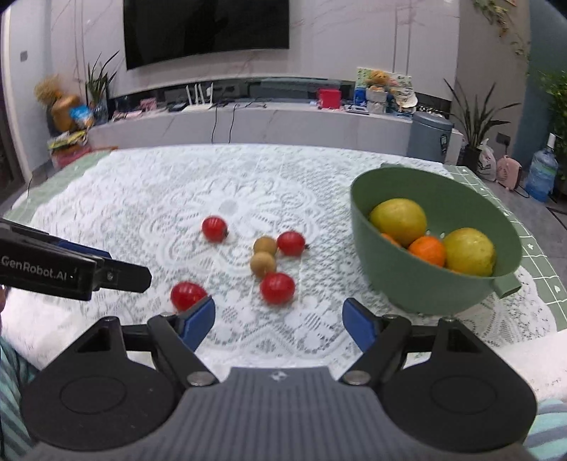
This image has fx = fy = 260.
Input: how far away is the green plastic bowl @ 418,284 from the camera in this shot
I need it in cm. Round it.
Output: 19 centimeters from the camera.
Input: What distance is the spot at pixel 410,44 from the camera at? I need it in cm. Round it.
Output: The camera is 127 centimeters from the spot at pixel 410,44.
Input: Relative to the camera, is the spot at pixel 248,355 nearer than the spot at pixel 425,201?
Output: yes
